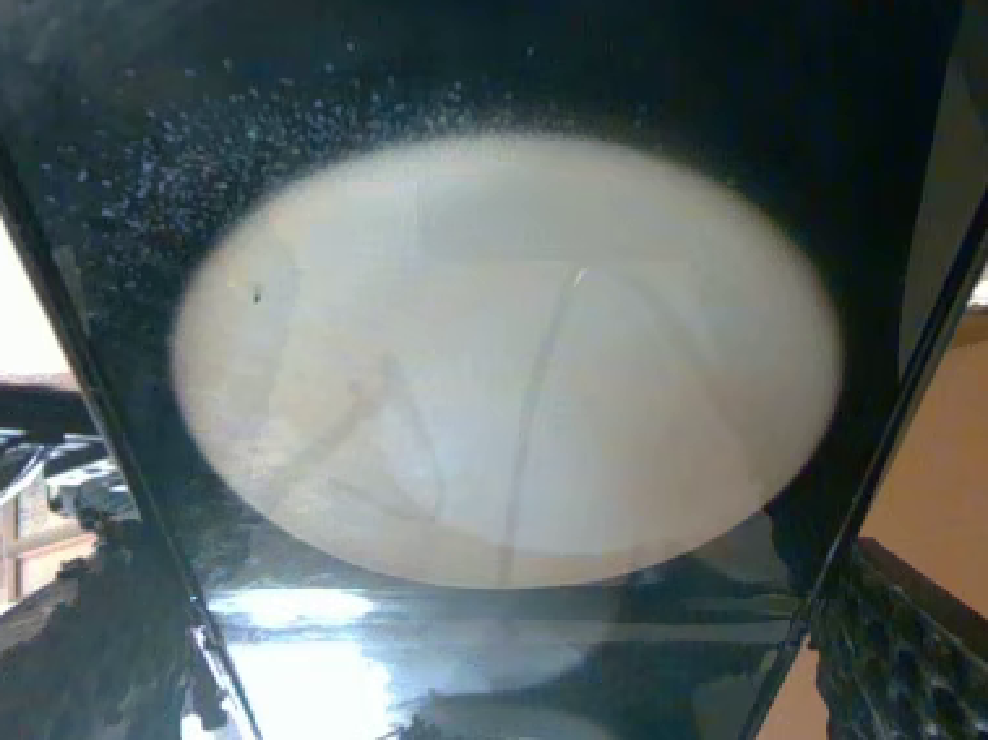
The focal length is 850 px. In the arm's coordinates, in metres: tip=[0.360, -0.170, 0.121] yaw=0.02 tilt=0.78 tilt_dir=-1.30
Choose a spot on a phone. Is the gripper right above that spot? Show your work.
Phone: pixel (504, 118)
Going straight down, the gripper lands at: (511, 576)
Gap right in the image ≈ 0.007 m
Gap up in the image ≈ 0.048 m
Image right, in the arm's axes = (cos(yaw), sin(yaw)) = (cos(0.02), sin(0.02)) = (1.000, 0.020)
Image up, in the arm's axes = (-sin(yaw), cos(yaw)) = (-0.020, 1.000)
Move = gap right · image right + gap up · image up = 0.007 · (1.000, 0.020) + 0.048 · (-0.020, 1.000) = (0.006, 0.048) m
Goal = tip + move = (0.360, -0.170) + (0.006, 0.048) = (0.366, -0.122) m
Length of the move = √(0.006² + 0.048²) = 0.048 m
Lined up (within 0.02 m)? 0.048 ≥ 0.02, so no
